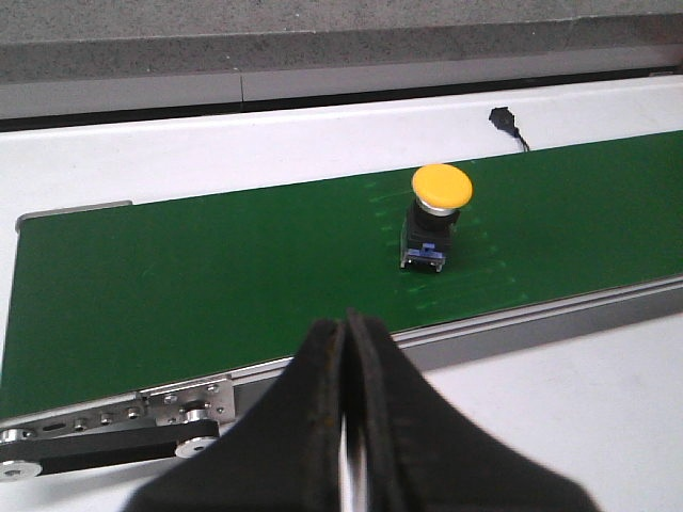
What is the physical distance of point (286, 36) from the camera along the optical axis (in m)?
0.515

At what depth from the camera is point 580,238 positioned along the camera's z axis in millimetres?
405

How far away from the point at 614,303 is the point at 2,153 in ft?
1.821

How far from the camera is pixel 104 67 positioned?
49.9 cm

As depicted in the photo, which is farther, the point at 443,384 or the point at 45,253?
the point at 443,384

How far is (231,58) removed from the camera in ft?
1.706

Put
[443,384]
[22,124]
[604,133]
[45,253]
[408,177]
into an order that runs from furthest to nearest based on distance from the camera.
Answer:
[604,133] > [22,124] > [408,177] > [443,384] > [45,253]

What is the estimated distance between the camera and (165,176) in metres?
0.507

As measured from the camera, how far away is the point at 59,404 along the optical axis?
0.295 metres

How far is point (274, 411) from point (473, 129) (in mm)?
559

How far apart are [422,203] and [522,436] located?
0.185 metres

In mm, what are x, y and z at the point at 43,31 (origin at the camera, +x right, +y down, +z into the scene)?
(-269, -181, 474)

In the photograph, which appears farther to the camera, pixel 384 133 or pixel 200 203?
pixel 384 133

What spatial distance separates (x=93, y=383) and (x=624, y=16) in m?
0.637

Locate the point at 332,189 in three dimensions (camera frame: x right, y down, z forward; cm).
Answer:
(-0.8, -3.4, 41.8)

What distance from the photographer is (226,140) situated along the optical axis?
0.547 metres

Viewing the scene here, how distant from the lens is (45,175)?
1.622 feet

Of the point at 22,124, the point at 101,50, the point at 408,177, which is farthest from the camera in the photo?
the point at 22,124

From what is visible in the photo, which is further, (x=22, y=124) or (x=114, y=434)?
(x=22, y=124)

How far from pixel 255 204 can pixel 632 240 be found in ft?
0.959

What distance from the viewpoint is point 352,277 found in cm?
36.6

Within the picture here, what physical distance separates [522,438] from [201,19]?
46.1 centimetres

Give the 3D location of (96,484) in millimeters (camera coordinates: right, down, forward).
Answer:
(-155, 159, 333)
